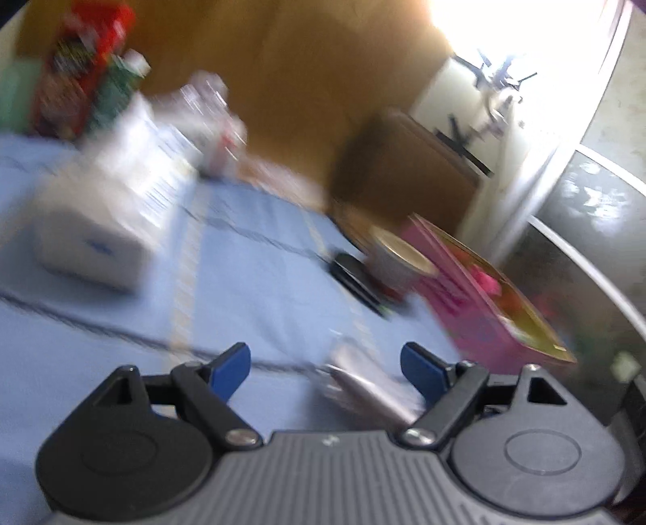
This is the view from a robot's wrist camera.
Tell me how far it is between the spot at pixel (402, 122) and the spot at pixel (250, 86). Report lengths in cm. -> 27.5 centimeters
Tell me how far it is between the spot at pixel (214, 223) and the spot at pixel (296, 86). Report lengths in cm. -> 29.3 centimeters
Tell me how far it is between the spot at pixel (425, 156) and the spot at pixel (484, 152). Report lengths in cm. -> 20.8 centimeters
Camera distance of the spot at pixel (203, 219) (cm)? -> Looks like 26.5 centimeters.
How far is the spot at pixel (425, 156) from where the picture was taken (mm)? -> Maybe 538 millimeters.
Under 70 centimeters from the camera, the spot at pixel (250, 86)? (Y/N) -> Y
